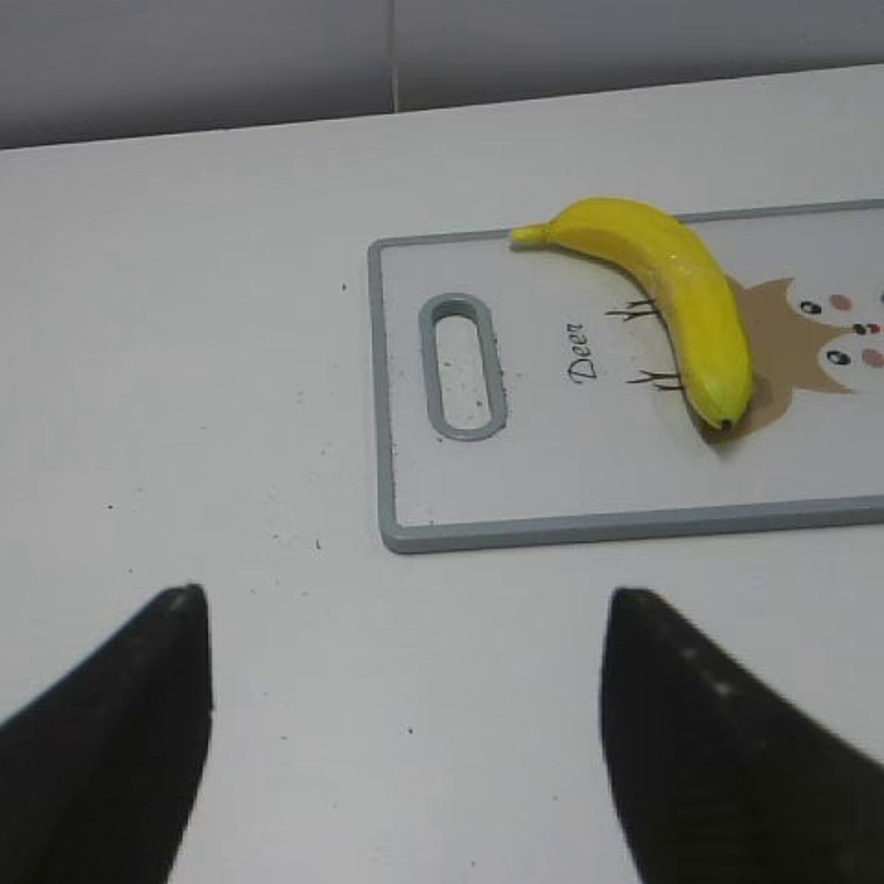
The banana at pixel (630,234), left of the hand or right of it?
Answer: right
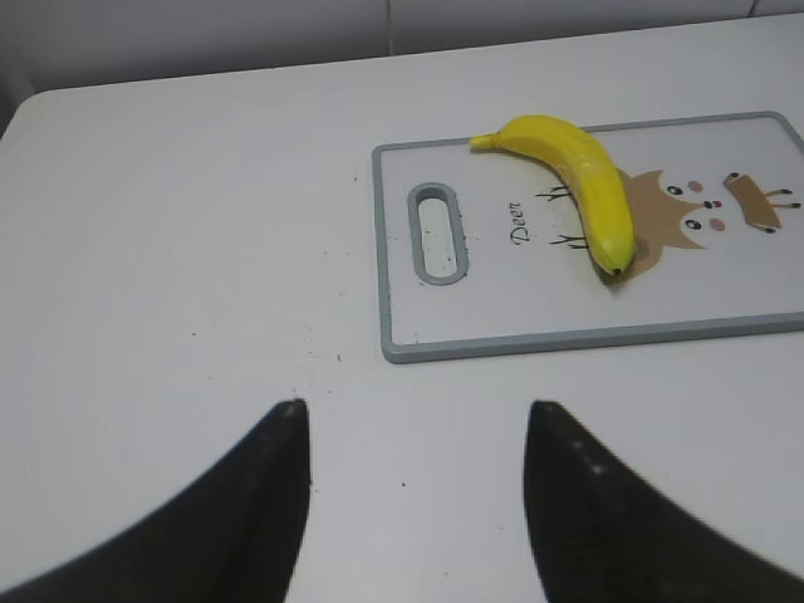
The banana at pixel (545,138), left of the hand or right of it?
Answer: right
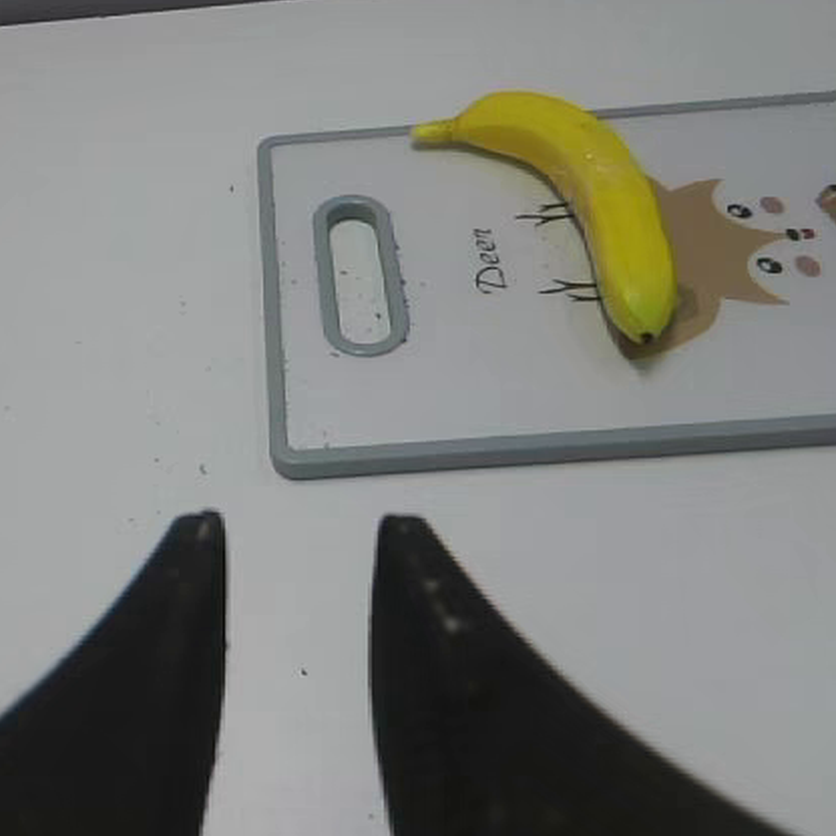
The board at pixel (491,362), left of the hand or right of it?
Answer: right
